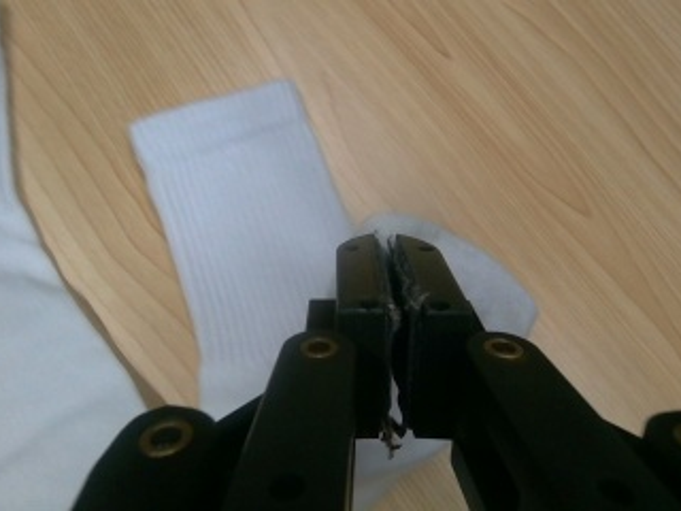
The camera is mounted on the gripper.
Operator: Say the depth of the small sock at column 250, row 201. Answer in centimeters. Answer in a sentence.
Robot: From where the picture was taken, the small sock at column 250, row 201 is about 18.8 cm away.
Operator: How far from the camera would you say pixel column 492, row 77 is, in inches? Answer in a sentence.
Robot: The camera is separated from pixel column 492, row 77 by 8.7 in.
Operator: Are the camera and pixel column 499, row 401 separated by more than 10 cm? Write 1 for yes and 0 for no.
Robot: 0
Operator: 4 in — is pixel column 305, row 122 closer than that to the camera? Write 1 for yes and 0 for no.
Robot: 0
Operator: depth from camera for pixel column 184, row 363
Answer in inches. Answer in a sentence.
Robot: The camera sees pixel column 184, row 363 at a depth of 6.7 in.
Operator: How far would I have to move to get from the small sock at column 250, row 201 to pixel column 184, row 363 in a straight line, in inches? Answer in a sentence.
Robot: A string stretched from the small sock at column 250, row 201 to pixel column 184, row 363 would measure 2.7 in.
